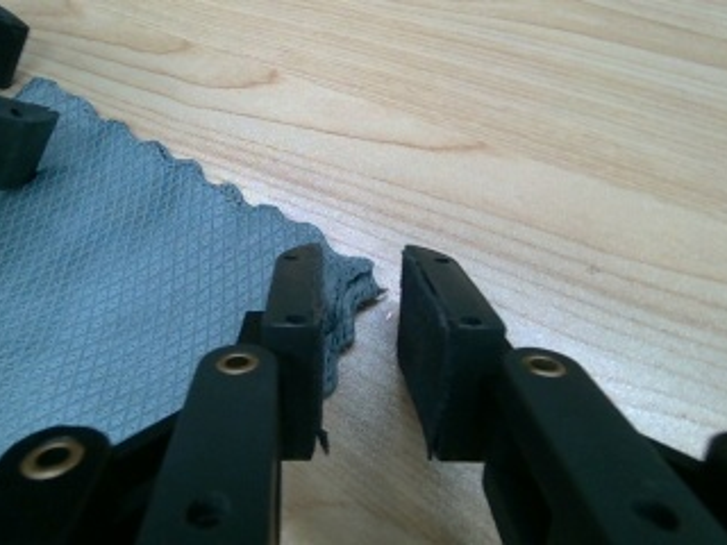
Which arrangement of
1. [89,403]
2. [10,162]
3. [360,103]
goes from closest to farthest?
1. [89,403]
2. [10,162]
3. [360,103]

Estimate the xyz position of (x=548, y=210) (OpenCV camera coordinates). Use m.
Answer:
(0.046, -0.016, 0.128)

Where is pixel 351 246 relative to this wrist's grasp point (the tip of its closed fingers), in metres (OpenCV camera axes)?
(-0.002, -0.013, 0.010)

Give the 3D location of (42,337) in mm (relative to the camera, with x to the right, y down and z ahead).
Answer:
(-66, 13, 96)

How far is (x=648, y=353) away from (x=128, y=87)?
6.20 inches

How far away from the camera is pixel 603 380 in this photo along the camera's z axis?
10.9cm

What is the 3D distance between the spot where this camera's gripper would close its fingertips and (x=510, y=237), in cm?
4.1

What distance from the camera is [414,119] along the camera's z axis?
0.464 feet

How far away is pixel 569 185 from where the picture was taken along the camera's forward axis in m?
0.132

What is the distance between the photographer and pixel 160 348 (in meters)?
0.096

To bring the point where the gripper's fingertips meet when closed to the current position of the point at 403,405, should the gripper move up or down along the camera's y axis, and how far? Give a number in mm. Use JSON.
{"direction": "down", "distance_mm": 22}

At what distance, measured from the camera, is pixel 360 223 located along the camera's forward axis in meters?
0.125

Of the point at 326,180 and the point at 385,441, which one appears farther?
the point at 326,180

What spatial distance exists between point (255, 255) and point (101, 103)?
8.3cm

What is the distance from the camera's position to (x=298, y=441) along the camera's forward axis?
2.90 inches

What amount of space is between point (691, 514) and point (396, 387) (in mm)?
64

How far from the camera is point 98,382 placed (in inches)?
3.64

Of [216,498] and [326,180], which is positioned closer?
[216,498]

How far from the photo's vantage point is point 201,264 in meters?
0.105

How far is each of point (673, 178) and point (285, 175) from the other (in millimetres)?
101

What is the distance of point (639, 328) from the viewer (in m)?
0.115

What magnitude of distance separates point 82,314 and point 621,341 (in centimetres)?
11.6

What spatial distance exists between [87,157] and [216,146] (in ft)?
0.119

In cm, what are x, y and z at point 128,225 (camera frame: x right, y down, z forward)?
(-5.9, -1.2, 12.0)

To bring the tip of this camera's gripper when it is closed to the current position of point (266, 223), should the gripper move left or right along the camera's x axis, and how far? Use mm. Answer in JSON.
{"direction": "left", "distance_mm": 21}

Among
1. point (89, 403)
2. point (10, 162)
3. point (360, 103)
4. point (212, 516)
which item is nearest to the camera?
point (212, 516)
